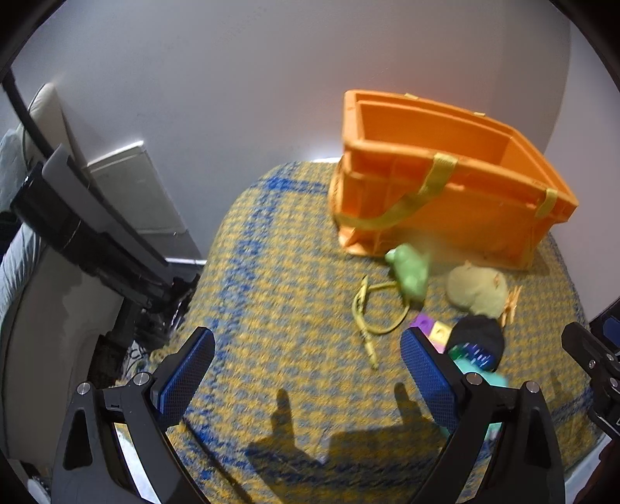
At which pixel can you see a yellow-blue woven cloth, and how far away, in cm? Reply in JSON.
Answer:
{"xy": [278, 309], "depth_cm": 23.0}

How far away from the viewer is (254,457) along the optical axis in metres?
0.147

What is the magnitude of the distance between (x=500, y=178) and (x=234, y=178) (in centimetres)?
47.4

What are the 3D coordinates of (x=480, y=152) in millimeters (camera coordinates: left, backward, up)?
(-285, -288, 180)

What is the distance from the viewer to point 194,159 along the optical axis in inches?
16.97

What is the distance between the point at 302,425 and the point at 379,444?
0.068 metres

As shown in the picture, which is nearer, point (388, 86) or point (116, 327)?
point (388, 86)

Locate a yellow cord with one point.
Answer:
(368, 314)

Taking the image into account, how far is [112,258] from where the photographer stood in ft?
1.421

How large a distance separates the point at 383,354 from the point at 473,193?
0.555 feet

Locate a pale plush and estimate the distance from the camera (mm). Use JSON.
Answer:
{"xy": [478, 289], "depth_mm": 191}

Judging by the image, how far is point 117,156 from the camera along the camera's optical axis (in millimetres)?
392

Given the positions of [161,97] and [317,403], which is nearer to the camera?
[317,403]

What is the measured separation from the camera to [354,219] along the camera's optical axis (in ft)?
0.779

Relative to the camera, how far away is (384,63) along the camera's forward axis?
0.891ft

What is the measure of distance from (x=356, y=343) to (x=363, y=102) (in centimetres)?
30.5

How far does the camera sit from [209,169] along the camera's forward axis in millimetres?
455

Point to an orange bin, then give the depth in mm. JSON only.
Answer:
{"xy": [445, 217], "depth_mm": 209}

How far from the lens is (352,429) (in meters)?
0.160

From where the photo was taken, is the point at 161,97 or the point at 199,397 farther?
the point at 161,97

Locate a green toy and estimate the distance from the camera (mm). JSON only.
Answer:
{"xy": [411, 270], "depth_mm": 209}

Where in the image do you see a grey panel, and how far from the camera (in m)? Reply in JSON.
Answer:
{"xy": [131, 190], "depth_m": 0.477}

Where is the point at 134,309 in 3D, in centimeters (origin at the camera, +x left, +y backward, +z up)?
(58.2, -63.2, -16.5)
